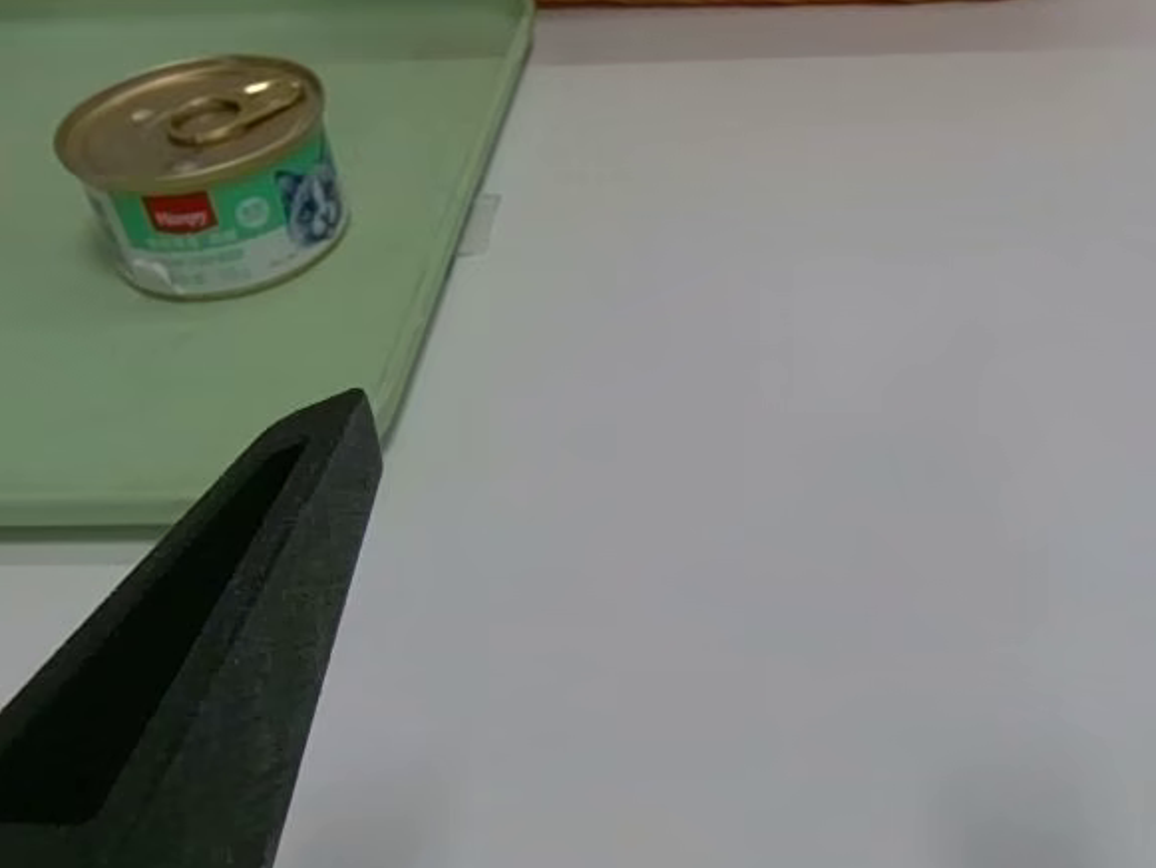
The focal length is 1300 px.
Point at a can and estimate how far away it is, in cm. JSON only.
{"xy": [192, 146], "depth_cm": 31.3}
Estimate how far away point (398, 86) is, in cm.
40.6
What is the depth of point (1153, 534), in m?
0.25
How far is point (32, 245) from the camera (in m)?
0.35
